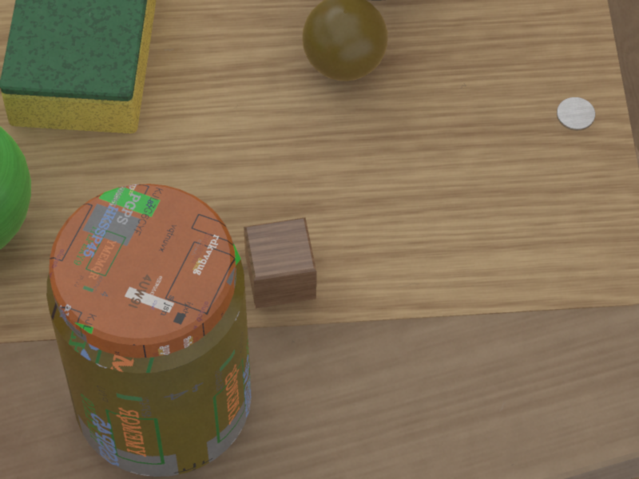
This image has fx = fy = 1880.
Input: Depth reading at the coin at (576, 113), in centimetres?
Output: 94.0cm
Input: Depth reading at the jar at (152, 328), in centimetres?
Output: 73.4cm
Input: Depth reading at the cube at (280, 263), in centimetres?
Output: 86.4cm
Input: Depth reading at the ball at (344, 38), in centimetres?
Output: 91.8cm
